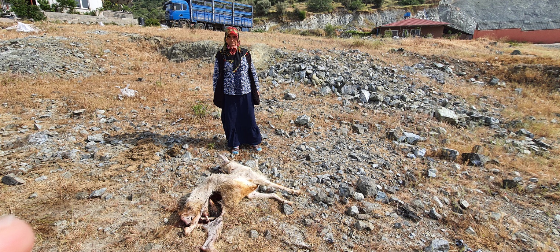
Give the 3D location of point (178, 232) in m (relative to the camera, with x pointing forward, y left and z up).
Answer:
(2.03, 0.85, -0.89)

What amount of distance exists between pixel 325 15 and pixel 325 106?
35351mm

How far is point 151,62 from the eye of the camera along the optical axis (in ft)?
27.3

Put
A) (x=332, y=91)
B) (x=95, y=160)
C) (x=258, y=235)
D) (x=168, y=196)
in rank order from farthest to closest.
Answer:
(x=332, y=91) > (x=95, y=160) > (x=168, y=196) > (x=258, y=235)

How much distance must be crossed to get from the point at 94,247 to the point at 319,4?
40.2 m

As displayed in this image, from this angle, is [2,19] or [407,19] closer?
[2,19]

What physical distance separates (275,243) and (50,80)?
6.99m

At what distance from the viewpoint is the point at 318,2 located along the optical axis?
36.4 m

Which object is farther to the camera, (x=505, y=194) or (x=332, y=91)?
(x=332, y=91)

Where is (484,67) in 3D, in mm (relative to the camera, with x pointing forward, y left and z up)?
(8291, -6806, 1958)

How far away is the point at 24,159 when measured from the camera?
2820mm

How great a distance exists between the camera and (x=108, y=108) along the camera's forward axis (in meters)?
4.52

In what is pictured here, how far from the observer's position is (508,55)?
10124mm

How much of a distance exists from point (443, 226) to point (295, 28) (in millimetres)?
35215

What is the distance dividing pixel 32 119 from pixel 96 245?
3.43 meters

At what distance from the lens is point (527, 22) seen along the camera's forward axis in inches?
1216

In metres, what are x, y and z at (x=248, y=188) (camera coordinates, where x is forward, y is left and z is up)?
(2.45, 0.32, -0.63)

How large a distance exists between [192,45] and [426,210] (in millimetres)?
8764

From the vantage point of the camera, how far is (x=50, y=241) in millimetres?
1821

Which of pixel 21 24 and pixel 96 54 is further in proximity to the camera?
pixel 21 24

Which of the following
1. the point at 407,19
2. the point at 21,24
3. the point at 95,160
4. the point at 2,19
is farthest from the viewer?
the point at 407,19

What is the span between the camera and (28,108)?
14.1 ft

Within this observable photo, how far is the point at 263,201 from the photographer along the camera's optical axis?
2.48 metres
